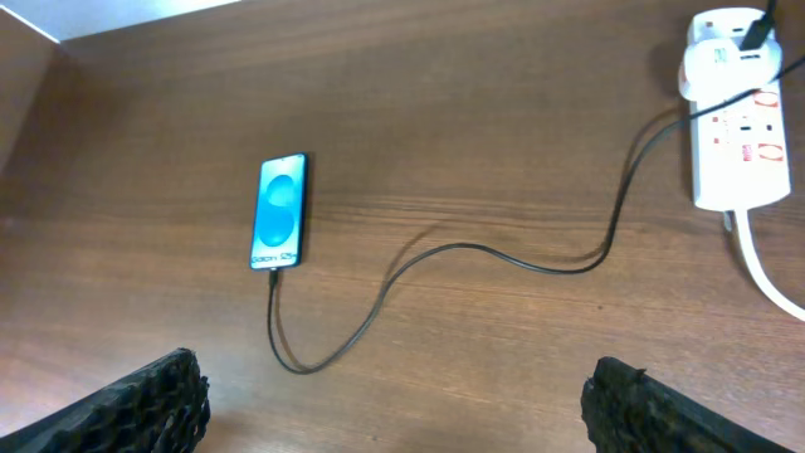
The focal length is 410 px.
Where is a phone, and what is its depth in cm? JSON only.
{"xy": [283, 171], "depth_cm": 56.1}
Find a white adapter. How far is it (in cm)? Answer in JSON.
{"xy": [742, 176], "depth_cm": 35.9}
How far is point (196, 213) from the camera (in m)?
0.605
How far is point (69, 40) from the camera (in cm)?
90.3
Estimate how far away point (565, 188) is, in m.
0.435
